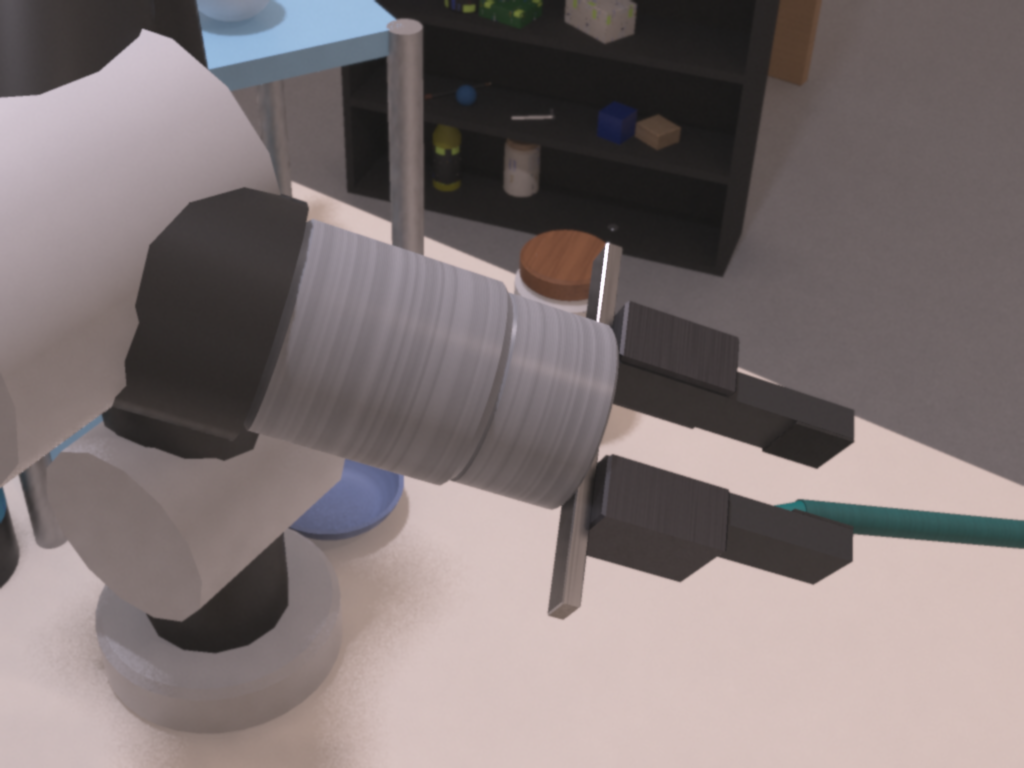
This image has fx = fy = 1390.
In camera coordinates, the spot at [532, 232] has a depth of 275.9 cm.
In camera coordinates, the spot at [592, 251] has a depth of 83.8 cm.
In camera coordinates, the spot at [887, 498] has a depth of 87.4 cm.
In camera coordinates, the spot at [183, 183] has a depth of 38.7 cm.
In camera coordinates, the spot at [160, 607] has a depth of 66.9 cm.
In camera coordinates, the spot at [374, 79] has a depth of 278.0 cm.
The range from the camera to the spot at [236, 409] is 39.7 cm.
